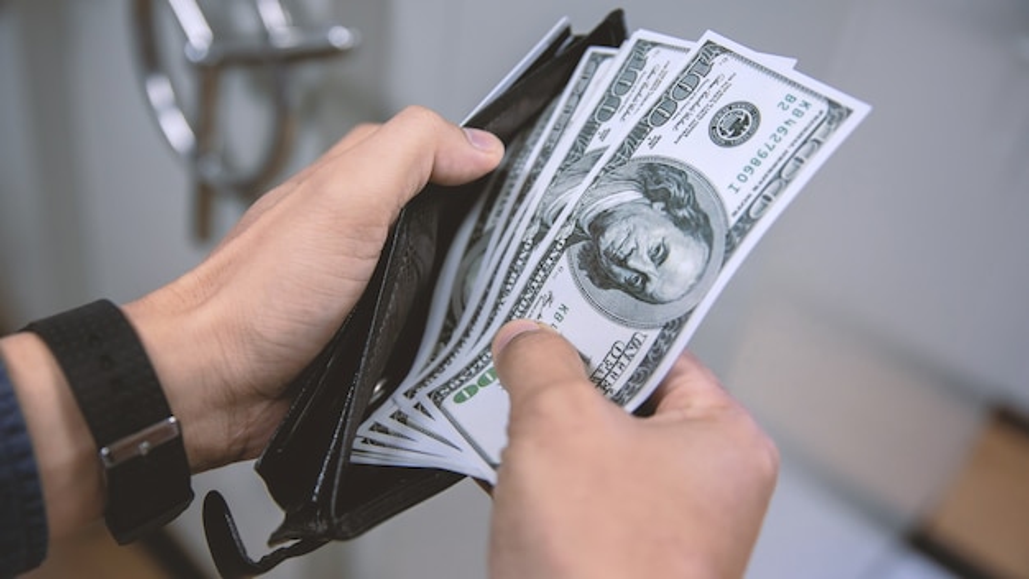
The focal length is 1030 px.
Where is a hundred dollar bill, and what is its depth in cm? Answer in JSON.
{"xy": [659, 227], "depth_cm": 30.3}
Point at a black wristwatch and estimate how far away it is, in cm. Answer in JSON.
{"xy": [122, 416], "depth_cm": 30.9}
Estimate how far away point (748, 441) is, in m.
0.282
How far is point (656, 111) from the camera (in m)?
0.312
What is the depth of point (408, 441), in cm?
32.3
